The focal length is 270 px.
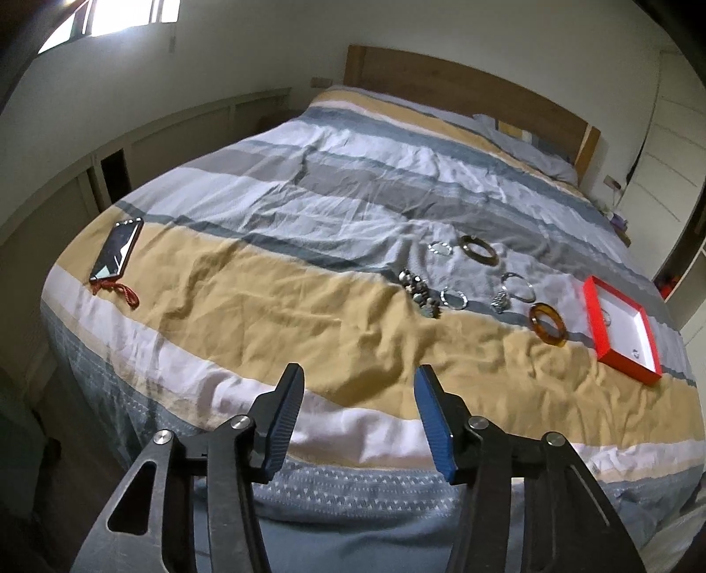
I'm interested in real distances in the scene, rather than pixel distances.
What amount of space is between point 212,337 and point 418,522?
0.888 feet

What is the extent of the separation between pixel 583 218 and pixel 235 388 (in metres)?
1.278

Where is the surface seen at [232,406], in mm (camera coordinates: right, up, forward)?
(-115, -98, 217)

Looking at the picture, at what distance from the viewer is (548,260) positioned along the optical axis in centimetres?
48.4

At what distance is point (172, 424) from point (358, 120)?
4.249 ft

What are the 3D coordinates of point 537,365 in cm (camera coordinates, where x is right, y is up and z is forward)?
(23.0, -8.4, 28.9)

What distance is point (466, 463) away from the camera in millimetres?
61

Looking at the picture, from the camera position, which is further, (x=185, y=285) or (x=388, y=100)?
(x=388, y=100)

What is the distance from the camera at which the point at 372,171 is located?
1.994 feet

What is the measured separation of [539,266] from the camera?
457 millimetres

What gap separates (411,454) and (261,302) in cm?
23.0

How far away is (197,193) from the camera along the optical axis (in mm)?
446

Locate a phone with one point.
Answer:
(116, 251)

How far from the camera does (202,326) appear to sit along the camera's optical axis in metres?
0.272

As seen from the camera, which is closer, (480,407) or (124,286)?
(480,407)

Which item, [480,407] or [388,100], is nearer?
[480,407]

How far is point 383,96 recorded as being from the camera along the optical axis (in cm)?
126.9

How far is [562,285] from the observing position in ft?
1.414
